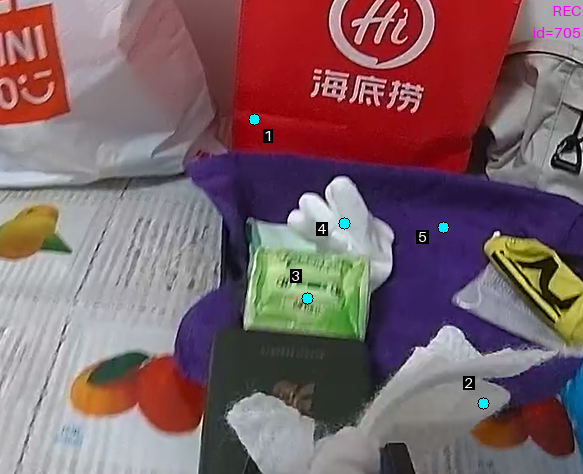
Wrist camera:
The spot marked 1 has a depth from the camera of 45 centimeters.
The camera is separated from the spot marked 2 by 14 centimeters.
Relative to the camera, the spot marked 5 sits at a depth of 43 centimeters.
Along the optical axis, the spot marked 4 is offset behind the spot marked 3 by 5 centimeters.
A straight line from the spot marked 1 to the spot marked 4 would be 16 centimeters long.
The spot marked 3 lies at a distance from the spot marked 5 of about 19 centimeters.
